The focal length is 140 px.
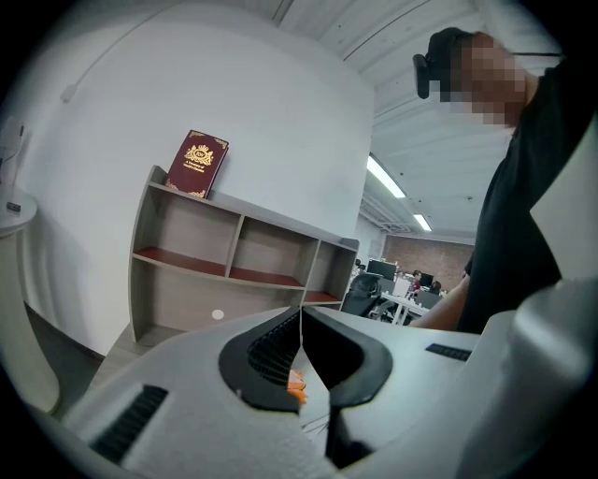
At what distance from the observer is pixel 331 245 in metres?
0.78

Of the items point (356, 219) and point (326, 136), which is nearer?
point (326, 136)

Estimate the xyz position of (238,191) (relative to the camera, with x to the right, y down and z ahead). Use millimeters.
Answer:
(-239, -184, 525)

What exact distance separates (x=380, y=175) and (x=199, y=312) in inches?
93.44

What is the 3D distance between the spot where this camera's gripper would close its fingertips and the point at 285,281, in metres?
0.49

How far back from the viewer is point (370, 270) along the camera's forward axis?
2660 mm

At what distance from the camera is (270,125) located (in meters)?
0.54

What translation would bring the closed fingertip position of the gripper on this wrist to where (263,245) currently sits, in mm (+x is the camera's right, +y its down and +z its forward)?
(-158, -18, 488)

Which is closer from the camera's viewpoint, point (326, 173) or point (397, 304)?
point (326, 173)

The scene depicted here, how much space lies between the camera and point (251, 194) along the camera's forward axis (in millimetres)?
550

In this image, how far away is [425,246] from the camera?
375.4cm

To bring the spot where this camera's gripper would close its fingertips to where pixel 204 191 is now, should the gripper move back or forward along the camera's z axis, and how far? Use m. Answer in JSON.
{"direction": "forward", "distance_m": 0.293}

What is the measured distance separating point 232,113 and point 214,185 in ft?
1.11

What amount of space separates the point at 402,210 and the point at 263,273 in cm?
424.8

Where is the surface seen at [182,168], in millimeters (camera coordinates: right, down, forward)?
(-384, -227, 363)

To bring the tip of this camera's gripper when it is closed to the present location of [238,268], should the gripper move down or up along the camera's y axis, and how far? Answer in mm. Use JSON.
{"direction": "down", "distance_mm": 73}

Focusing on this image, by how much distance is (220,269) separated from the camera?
461 mm

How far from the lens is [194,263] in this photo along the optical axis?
0.42 metres

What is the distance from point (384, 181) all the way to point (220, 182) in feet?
7.30

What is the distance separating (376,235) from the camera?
476.5 cm

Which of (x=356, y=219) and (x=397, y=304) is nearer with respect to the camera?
(x=356, y=219)

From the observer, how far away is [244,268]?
566 mm

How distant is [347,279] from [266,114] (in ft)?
2.96

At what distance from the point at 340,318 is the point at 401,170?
295.2 centimetres

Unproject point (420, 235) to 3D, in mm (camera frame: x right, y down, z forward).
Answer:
(4142, -67, 3917)

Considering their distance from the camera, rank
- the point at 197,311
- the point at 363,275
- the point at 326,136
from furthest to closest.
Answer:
the point at 363,275 > the point at 326,136 > the point at 197,311

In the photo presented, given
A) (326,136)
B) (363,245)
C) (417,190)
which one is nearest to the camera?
(326,136)
